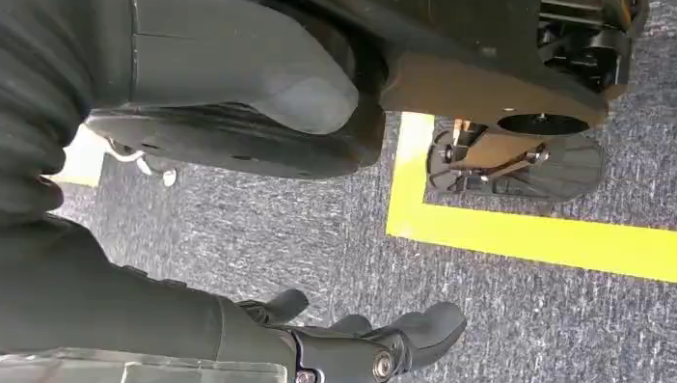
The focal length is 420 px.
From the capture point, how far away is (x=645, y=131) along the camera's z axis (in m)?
0.339

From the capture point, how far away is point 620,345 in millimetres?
328

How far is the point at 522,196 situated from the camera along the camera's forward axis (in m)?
0.392

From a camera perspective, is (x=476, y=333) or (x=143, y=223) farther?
(x=143, y=223)

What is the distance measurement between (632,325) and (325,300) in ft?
1.068

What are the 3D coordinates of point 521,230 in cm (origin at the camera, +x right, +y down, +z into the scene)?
(17.4, 3.7, 38.9)

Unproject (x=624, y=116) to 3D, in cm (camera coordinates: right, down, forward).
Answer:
(24.5, -6.4, 35.0)

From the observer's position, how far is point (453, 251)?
427 millimetres

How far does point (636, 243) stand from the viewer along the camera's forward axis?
33.2 cm

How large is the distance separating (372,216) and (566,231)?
8.27 inches

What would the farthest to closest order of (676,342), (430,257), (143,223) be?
(143,223) → (430,257) → (676,342)

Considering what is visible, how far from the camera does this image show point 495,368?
38.5 centimetres

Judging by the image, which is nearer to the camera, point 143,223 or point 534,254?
point 534,254

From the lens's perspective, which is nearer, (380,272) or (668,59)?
(668,59)

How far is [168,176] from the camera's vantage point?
78.4 centimetres

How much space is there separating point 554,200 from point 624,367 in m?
0.149

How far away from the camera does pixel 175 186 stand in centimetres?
76.5

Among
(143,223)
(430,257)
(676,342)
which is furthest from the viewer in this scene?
(143,223)

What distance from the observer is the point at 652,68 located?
342 mm

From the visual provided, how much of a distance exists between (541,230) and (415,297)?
0.148 m

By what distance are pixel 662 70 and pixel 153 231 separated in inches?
31.06

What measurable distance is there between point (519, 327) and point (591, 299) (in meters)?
0.068

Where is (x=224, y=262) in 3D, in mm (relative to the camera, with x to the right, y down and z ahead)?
(-180, 113, 659)
